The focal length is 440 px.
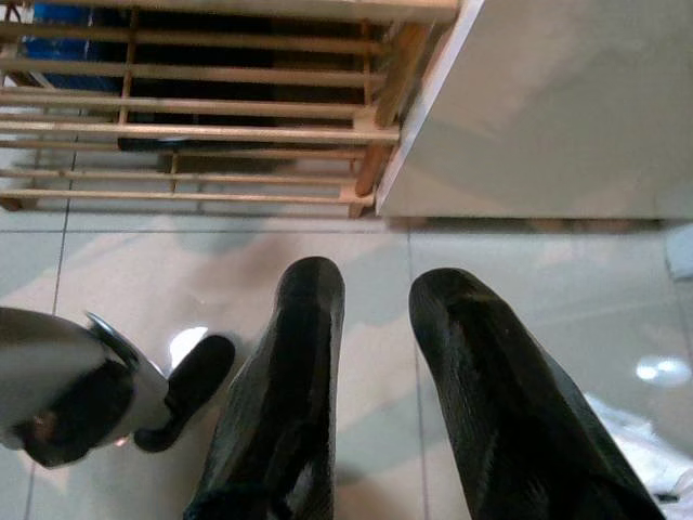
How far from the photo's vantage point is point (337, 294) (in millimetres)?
80

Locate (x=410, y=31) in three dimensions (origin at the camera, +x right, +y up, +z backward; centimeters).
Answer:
(5.1, 17.4, -34.0)

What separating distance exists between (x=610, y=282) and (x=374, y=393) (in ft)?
1.55

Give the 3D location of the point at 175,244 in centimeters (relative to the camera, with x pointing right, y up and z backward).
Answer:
(-27.8, 1.7, -71.8)

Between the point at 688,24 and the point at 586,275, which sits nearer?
the point at 688,24

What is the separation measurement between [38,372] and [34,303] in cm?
47.2

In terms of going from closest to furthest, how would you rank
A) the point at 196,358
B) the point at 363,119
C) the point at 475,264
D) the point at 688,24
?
the point at 688,24 → the point at 363,119 → the point at 196,358 → the point at 475,264

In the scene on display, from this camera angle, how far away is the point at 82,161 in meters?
0.69

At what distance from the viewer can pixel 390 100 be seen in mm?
434

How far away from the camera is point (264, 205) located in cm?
74.3

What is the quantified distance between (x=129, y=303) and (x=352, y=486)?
0.45 meters

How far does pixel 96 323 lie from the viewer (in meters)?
0.37

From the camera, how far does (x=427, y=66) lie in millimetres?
373

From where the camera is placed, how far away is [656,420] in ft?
2.27

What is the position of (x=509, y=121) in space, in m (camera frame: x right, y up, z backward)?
(0.151, 0.122, -0.401)

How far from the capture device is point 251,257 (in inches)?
28.42

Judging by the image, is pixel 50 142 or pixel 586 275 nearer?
pixel 50 142

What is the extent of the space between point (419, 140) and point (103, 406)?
0.36 metres

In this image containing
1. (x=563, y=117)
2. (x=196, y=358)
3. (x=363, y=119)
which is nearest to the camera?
(x=563, y=117)

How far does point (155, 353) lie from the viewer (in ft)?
2.20

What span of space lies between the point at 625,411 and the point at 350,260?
50.5 centimetres

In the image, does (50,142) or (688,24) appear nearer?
(688,24)

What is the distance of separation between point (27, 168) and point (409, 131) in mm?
608
